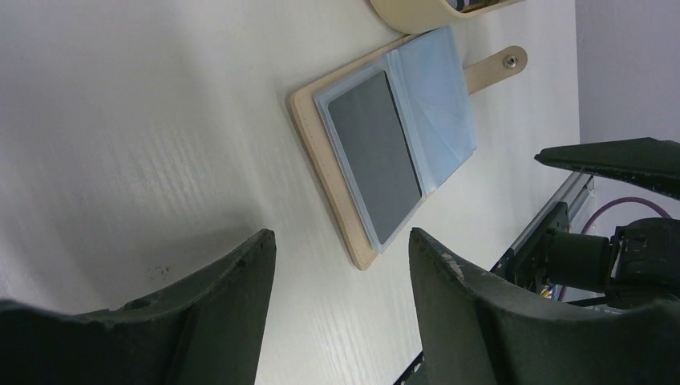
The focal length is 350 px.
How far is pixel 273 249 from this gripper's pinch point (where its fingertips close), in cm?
2.9

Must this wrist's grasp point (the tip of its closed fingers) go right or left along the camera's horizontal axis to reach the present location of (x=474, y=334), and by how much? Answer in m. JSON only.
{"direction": "right", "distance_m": 0.029}

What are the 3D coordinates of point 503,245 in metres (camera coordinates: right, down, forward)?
(0.160, 0.052, 0.348)

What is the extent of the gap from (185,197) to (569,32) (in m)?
0.560

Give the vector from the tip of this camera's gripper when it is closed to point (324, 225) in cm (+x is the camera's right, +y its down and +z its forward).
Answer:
(-0.9, -0.2, 3.2)

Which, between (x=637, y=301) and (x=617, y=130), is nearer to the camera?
(x=637, y=301)

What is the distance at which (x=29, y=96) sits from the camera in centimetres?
9.9

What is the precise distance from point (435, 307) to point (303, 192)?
89mm

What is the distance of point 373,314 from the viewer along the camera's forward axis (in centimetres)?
21.2

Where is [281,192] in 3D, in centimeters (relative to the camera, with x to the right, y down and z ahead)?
(-2.9, 0.0, 16.1)

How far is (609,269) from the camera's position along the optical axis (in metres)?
0.351

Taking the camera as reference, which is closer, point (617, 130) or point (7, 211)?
point (7, 211)

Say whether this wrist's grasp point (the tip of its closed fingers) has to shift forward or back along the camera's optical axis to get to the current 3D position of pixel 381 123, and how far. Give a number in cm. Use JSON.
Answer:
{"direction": "forward", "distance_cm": 5.0}

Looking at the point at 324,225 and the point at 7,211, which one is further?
the point at 324,225

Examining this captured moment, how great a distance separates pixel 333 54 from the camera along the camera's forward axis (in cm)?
18.0

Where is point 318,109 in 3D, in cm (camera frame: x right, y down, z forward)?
(-1.3, -4.1, 16.9)

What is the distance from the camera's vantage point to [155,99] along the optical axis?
0.401 ft

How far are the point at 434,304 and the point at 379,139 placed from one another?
0.114 meters

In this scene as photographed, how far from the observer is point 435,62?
0.231m

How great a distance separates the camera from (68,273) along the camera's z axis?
0.107 meters

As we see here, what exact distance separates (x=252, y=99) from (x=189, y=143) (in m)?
0.033

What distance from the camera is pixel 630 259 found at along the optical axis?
330mm

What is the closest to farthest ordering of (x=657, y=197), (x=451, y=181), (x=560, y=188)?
(x=451, y=181)
(x=560, y=188)
(x=657, y=197)

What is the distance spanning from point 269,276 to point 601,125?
673mm

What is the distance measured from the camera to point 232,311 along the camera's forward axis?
0.091 metres

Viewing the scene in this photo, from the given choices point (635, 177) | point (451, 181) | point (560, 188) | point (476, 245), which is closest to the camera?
point (635, 177)

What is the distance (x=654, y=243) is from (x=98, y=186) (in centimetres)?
43.4
